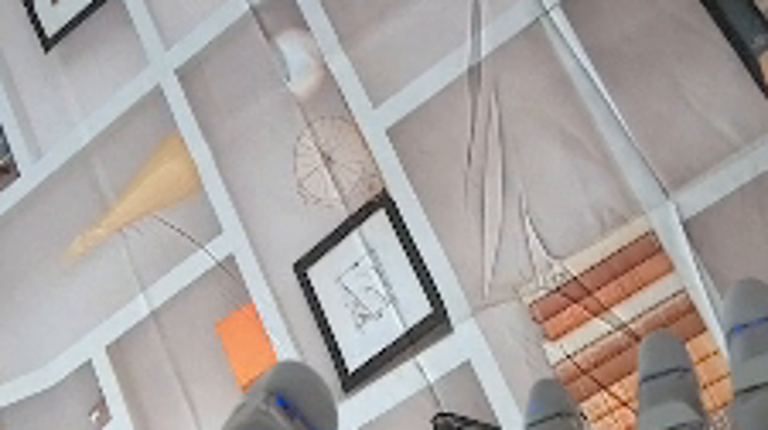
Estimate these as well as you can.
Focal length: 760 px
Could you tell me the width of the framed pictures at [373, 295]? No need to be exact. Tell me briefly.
Somewhere near 0.10 m.
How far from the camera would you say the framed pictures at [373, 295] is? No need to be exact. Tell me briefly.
Maybe 0.57 m.
